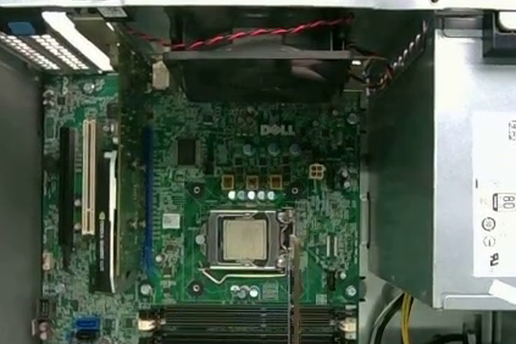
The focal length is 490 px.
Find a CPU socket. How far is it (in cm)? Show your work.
Location: (244, 237)
Edges: (206, 240), (281, 240)
Span in the image = 281 - 206 = 75 px
Actual span: about 5.6 cm
Distance from the camera = focal length * actual span / span in the image = 490 * 5.6 / 75 = 36.6 cm
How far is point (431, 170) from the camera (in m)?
0.234
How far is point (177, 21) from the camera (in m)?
0.228
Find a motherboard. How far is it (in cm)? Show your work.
Location: (179, 200)
Edges: (43, 217), (359, 229)
Span in the image = sqrt((359 - 43)^2 + (229 - 217)^2) = 316 px
Actual span: about 24.2 cm
Distance from the camera = focal length * actual span / span in the image = 490 * 24.2 / 316 = 37.5 cm
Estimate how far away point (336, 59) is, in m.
0.229
